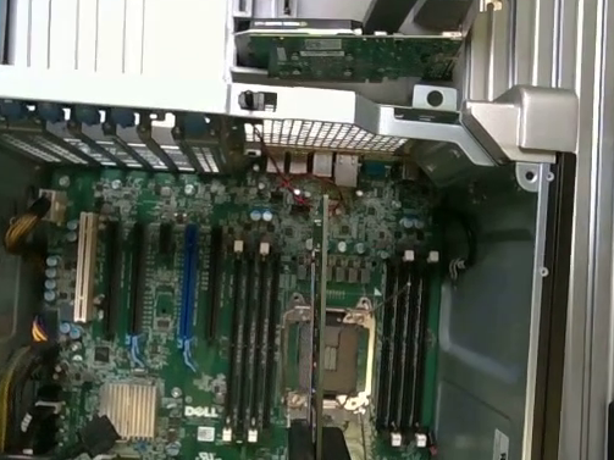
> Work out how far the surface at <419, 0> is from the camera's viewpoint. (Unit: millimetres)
Around 412 millimetres
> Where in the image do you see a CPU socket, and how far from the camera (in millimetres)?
<337, 353>, 392 millimetres
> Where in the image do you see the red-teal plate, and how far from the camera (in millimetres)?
Not in frame
